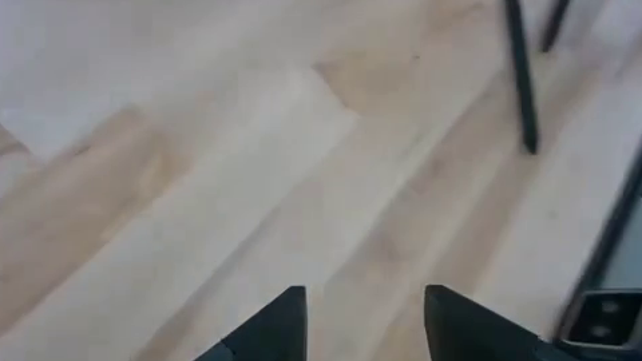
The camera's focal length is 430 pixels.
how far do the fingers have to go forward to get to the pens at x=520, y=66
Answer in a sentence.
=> Only counting the approach direction, the pens at x=520, y=66 is forward of the fingertip plane by 9.8 in.
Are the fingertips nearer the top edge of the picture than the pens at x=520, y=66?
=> No.
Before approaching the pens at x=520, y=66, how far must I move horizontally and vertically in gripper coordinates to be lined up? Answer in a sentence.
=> Aligning the claw with the pens at x=520, y=66 in the gripper's frame takes 5.3 in to the right and 2.4 in up.
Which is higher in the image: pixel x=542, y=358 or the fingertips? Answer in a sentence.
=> In the image, the fingertips appear higher than pixel x=542, y=358.
